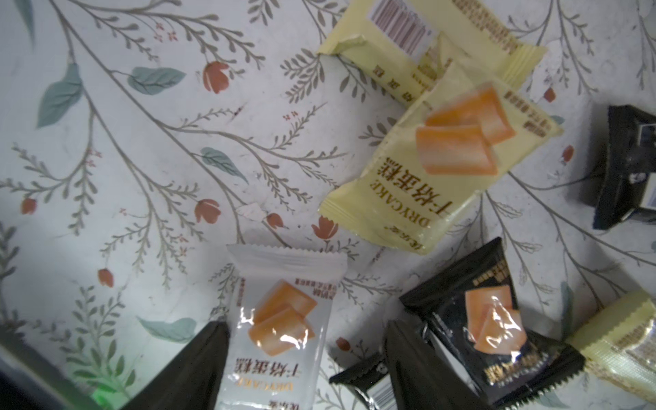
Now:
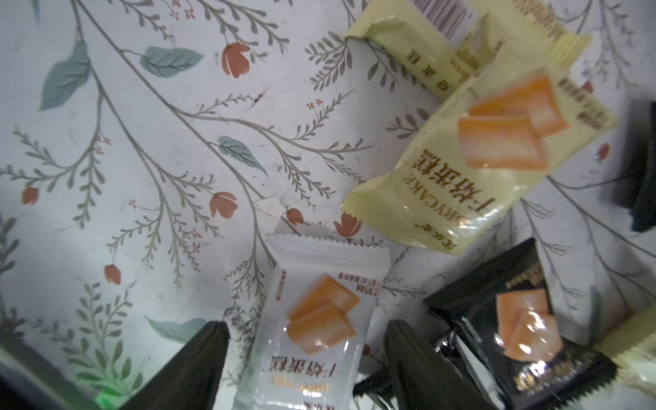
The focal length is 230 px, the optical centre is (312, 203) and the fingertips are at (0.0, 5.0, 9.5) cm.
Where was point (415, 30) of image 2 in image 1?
[378, 48]
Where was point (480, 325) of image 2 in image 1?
[450, 321]
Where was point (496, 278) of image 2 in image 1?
[465, 276]
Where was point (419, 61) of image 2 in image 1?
[384, 75]
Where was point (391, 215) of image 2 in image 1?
[362, 218]
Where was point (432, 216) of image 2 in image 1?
[398, 218]
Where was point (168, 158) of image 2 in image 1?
[155, 169]
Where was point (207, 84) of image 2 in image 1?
[190, 100]
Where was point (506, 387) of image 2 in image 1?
[478, 379]
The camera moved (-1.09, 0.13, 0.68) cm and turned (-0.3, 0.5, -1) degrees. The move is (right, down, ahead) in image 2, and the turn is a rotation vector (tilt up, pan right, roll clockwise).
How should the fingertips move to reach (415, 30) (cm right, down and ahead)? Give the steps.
Same point in image 1: (378, 48)
Lens distortion: small
With the camera's turn undone = (378, 48) rotated by (0.3, -0.5, 1) degrees = (379, 48)
Parallax in x = 379 - 415 = -36 px
Pixels from centre = 379 - 312 = 67 px
Depth = (focal length * move right - pixels from centre * move ahead) / parallax = (230 * (-1.09) - 67 * 0.68) / (-36) = (-250.7 - 45.56) / (-36) = -296.26 / (-36) = 8.2 cm
Right of the camera: about 3.8 cm
Down from the camera: about -5.8 cm
From the fingertips = (right, down, depth) - fingertips = (3.8, -5.8, 8.2) - (0.0, 5.0, 9.5) = (3.8, -10.8, -1.3) cm
Between the fingers? no
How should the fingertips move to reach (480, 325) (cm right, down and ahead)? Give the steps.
Same point in image 1: (450, 321)
Lens distortion: small
With the camera's turn undone = (450, 321) rotated by (0.3, -0.5, 1) degrees = (445, 321)
Parallax in x = 445 - 480 = -35 px
Pixels from centre = 445 - 312 = 133 px
Depth = (focal length * move right - pixels from centre * move ahead) / parallax = (230 * (-1.09) - 133 * 0.68) / (-35) = (-250.7 - 90.44) / (-35) = -341.14 / (-35) = 9.7 cm
Right of the camera: about 7.2 cm
Down from the camera: about 4.9 cm
From the fingertips = (right, down, depth) - fingertips = (7.2, 4.9, 9.7) - (0.0, 5.0, 9.5) = (7.2, -0.1, 0.2) cm
Between the fingers? no
